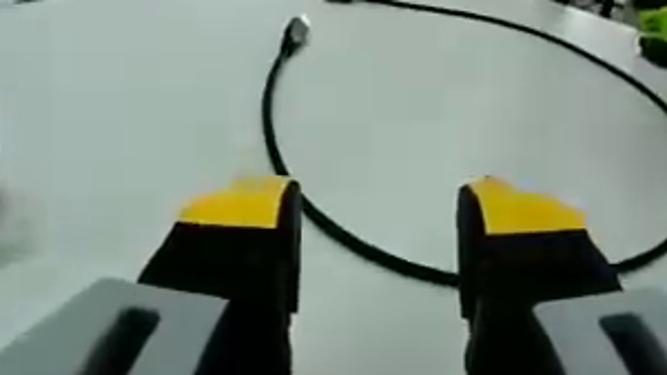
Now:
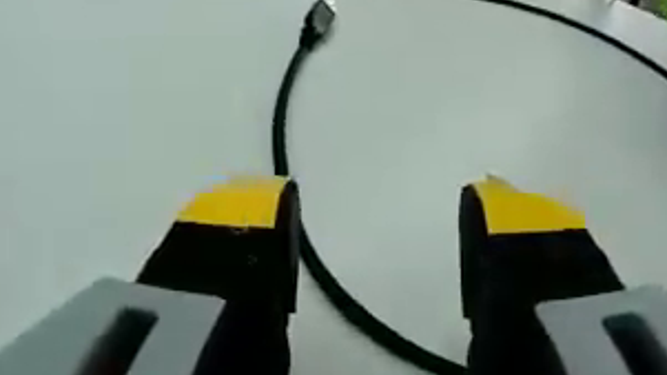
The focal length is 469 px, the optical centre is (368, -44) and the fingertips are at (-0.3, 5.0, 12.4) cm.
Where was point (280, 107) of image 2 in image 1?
[266, 108]
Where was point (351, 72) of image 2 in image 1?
[331, 80]
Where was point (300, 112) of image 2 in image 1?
[286, 110]
